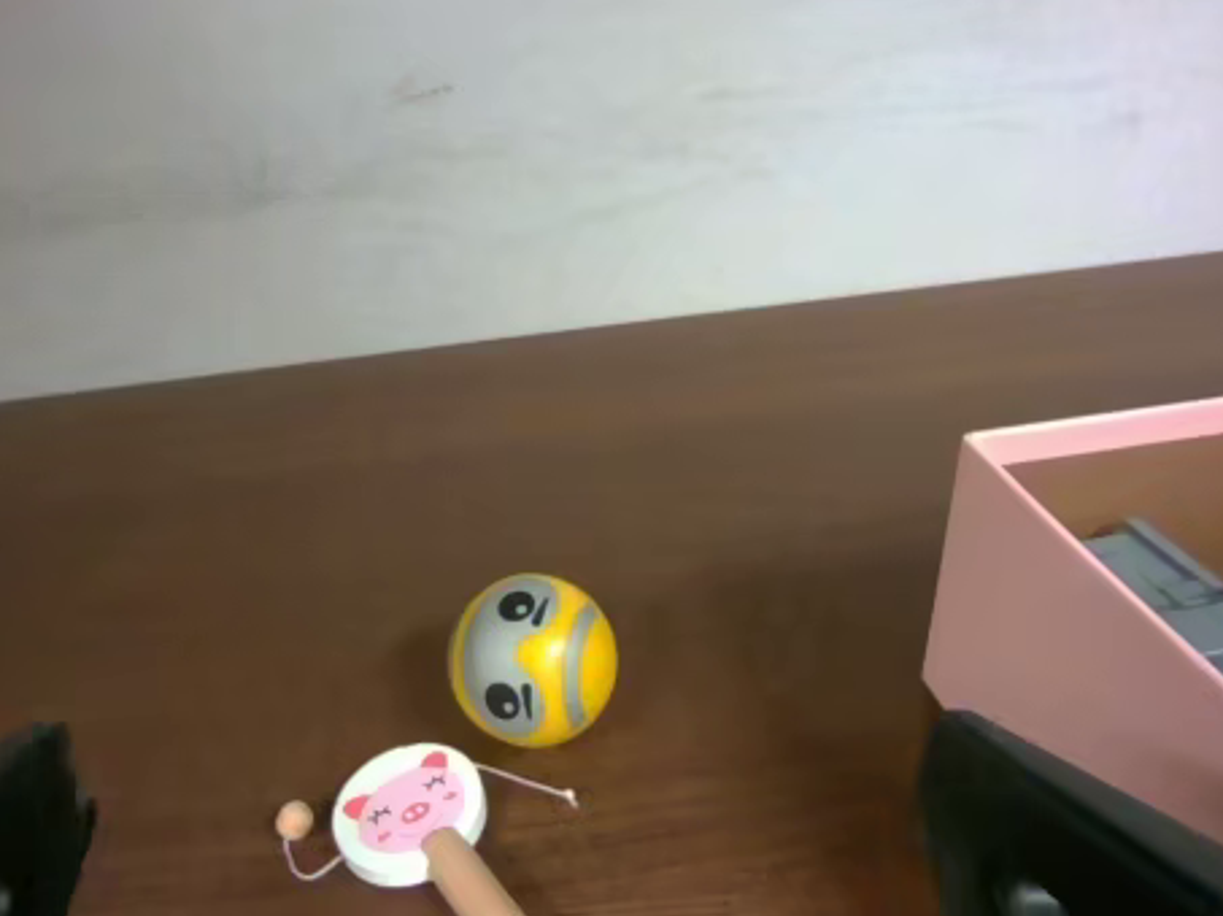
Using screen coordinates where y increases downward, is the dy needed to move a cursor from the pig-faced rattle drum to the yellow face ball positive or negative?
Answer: negative
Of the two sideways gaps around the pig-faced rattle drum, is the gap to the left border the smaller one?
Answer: yes
